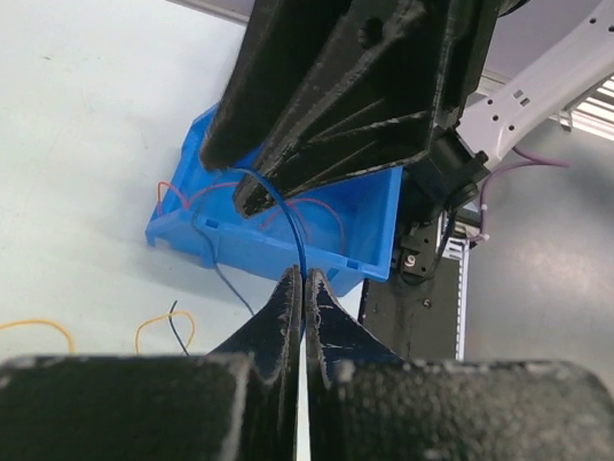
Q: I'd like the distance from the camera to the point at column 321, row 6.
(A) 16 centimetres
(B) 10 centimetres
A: (A)
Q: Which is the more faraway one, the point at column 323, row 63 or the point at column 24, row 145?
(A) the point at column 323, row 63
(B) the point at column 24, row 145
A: (B)
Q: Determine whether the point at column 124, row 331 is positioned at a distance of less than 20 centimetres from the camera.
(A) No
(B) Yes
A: (A)
